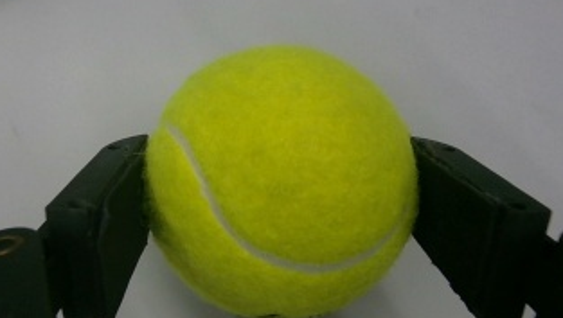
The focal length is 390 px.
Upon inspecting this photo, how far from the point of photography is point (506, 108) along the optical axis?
5.93 inches

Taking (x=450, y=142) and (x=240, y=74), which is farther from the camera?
(x=450, y=142)

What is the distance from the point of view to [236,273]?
0.074m

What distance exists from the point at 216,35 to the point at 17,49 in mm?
77

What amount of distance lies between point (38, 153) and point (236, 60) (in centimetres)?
9.1

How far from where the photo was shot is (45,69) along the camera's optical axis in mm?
137

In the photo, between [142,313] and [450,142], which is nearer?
[142,313]

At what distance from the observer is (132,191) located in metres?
0.079

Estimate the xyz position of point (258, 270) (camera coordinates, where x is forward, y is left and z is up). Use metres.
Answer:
(0.073, 0.004, -0.020)

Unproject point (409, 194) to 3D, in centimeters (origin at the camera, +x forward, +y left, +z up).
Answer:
(8.6, -2.7, -0.7)

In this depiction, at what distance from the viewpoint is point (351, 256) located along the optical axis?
0.248 ft

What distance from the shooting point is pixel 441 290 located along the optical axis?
5.15 inches

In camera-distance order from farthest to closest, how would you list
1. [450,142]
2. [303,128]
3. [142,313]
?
[450,142], [142,313], [303,128]

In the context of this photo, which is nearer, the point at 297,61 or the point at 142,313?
the point at 297,61

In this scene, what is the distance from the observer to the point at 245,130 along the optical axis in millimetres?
72

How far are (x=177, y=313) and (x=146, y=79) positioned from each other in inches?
3.20

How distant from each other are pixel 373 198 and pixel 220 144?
0.030 metres

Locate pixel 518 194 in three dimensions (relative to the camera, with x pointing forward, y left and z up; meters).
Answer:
(0.075, -0.042, -0.006)

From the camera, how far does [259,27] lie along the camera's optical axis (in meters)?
0.150

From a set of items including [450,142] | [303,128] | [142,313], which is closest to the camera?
[303,128]

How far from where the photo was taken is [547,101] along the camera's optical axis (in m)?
0.153

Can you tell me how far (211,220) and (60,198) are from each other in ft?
0.089
